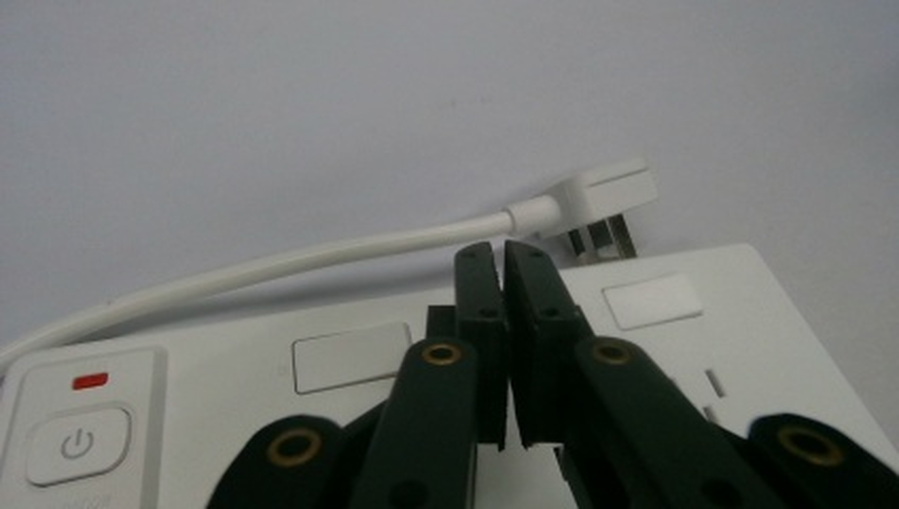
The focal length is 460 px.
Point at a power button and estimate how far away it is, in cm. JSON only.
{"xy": [79, 442], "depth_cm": 9.6}
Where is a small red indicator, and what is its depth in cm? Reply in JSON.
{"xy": [92, 380], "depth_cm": 10.3}
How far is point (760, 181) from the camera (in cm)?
21.1
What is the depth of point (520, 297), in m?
0.087
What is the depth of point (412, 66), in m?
0.221
